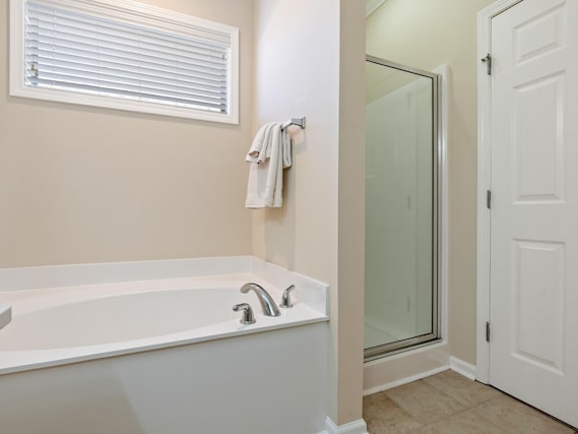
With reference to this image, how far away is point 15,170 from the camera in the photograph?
1.73 metres

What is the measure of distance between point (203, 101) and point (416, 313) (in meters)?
2.09

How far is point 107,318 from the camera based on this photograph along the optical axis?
1700mm

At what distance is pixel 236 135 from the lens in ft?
7.49

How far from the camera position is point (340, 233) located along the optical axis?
131 centimetres

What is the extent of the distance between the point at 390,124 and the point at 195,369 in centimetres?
188

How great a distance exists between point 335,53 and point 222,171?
1.20 meters

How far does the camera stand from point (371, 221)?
210 centimetres

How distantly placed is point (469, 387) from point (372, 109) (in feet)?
5.87

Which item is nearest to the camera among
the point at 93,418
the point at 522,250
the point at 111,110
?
the point at 93,418

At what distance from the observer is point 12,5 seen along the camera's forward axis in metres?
1.70

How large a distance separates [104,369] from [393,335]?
165 centimetres

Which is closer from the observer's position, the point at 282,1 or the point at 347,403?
the point at 347,403

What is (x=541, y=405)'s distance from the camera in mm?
1534

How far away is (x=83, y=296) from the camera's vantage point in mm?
1702

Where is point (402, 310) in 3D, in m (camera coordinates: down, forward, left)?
(0.64, 2.13, -0.77)

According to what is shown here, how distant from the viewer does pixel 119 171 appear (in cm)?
195

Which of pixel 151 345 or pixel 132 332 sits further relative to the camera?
pixel 132 332

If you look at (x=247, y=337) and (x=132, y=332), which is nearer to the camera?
(x=247, y=337)

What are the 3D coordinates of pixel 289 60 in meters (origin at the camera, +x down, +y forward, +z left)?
(-0.88, 1.74, 0.00)

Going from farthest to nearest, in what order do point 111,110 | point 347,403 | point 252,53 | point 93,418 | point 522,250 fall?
1. point 252,53
2. point 111,110
3. point 522,250
4. point 347,403
5. point 93,418

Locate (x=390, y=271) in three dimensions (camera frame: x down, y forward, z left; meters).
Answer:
(0.39, 2.19, -0.71)

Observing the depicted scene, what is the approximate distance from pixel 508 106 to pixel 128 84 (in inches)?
88.9
